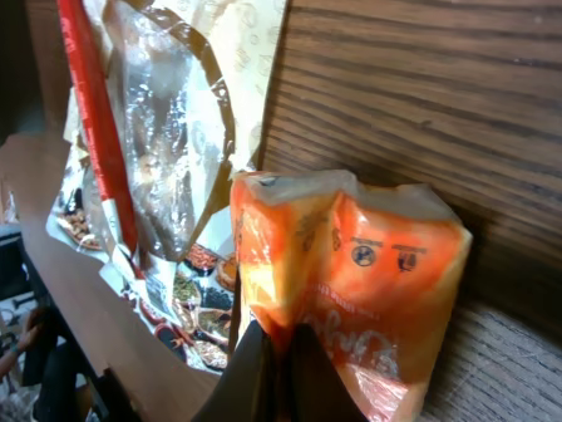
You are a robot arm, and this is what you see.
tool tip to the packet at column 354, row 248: 29 millimeters
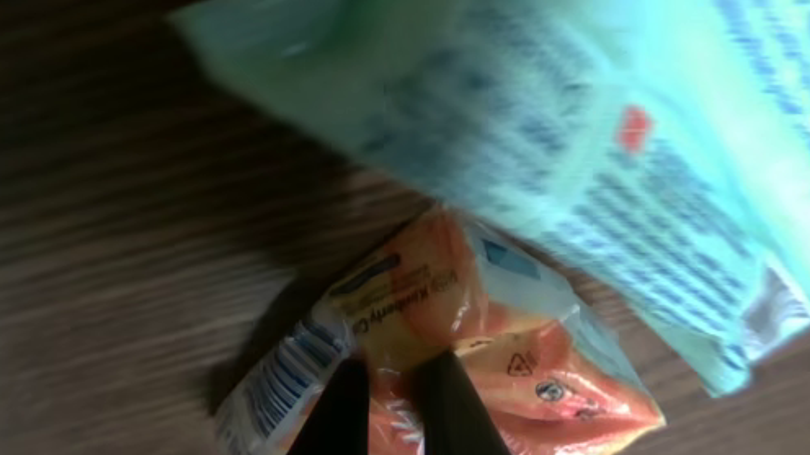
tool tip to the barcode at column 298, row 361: 16 millimeters
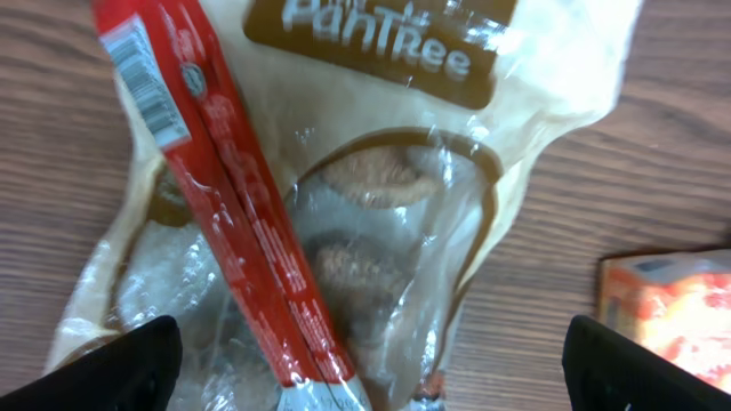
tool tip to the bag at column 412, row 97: 65 millimeters
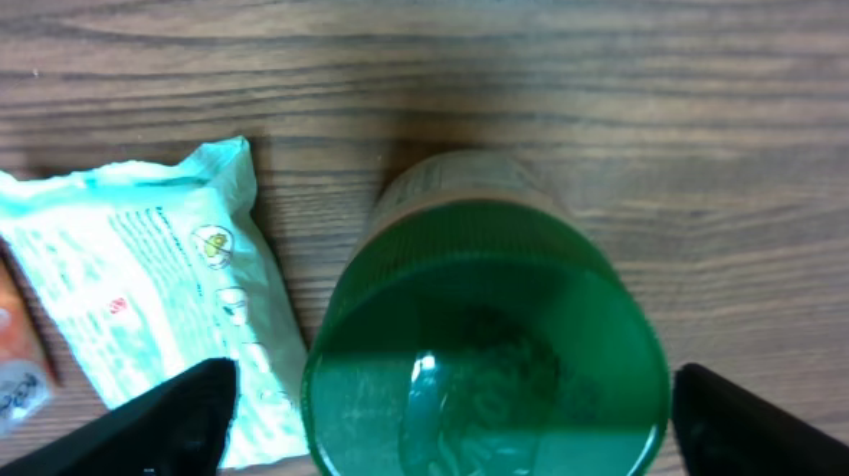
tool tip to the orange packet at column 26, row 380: 165 millimeters
